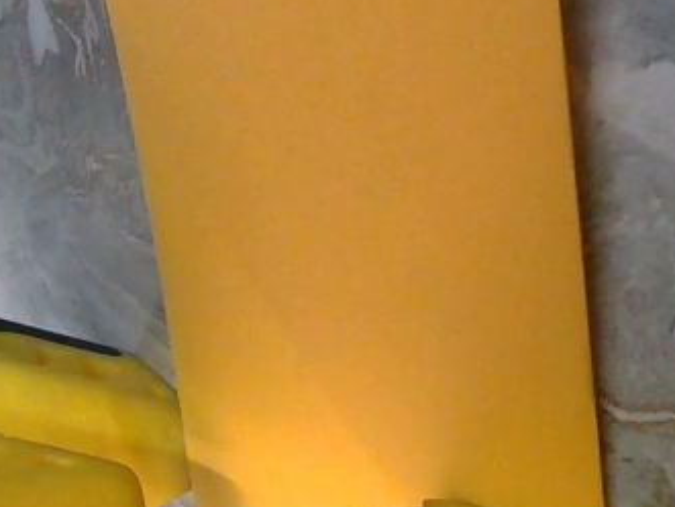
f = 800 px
Q1. please estimate depth for the sheet located at (351, 102)
Report lengths in meters.
A1. 0.09 m

Q2. Depth of the point at (661, 495) from the viewer (meters)?
A2. 0.07 m

Q3. From where the camera is, is the point at (396, 475) the more distant one compared to the point at (90, 353)? (yes/no)
A3. no

Q4. What distance is the point at (500, 88) from the camera at (meters)?
A4. 0.07 m

Q5. The point at (41, 422) is further than the point at (527, 302) by how much (meters)?
A5. 0.09 m

